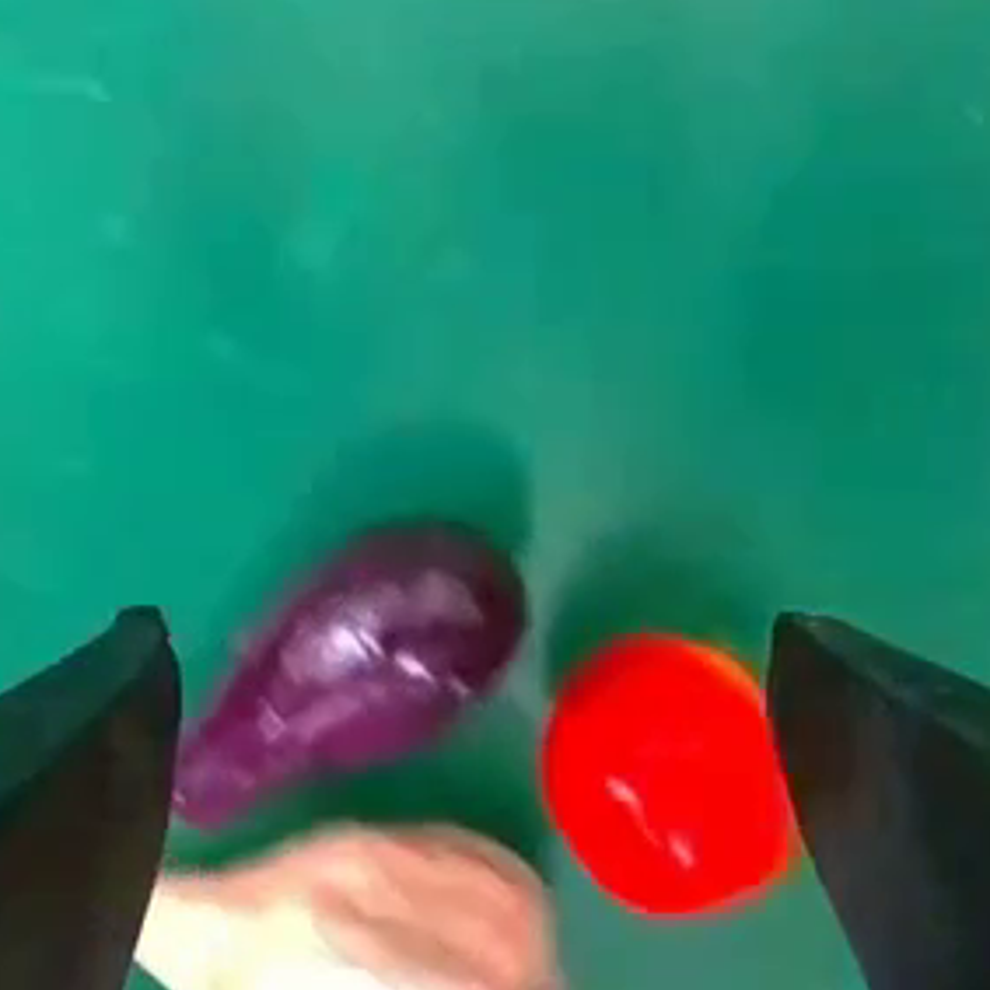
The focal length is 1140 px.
When the wrist drifts right in the image from above the red pepper @ (659, 760), is it going away from or toward the purple eggplant? -> away from
Suppose the robot is aiming for the purple eggplant but is positioned above the red pepper @ (659, 760) by mistake. To fix this, should it move right or left? -> left
